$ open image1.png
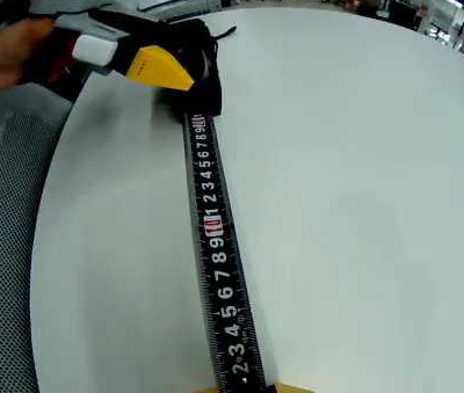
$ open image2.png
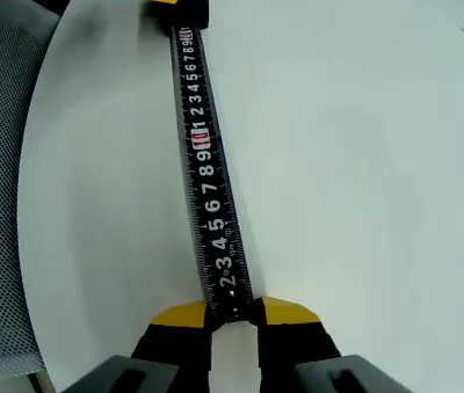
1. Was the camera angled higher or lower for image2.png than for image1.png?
lower
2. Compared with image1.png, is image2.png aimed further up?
no
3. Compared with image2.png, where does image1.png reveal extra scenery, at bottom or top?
top
